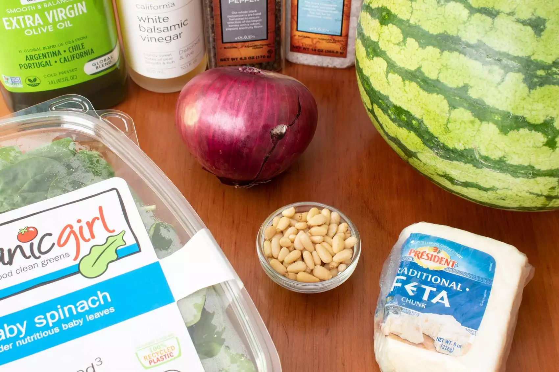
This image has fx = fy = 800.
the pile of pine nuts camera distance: 504 millimetres
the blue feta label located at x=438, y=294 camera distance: 470 millimetres
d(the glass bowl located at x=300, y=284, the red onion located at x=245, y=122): 110 millimetres
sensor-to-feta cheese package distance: 466 millimetres
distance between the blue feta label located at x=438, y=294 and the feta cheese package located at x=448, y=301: 7 millimetres
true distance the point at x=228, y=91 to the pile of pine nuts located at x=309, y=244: 114 millimetres
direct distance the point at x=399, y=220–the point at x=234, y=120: 134 millimetres
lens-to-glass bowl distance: 487 millimetres
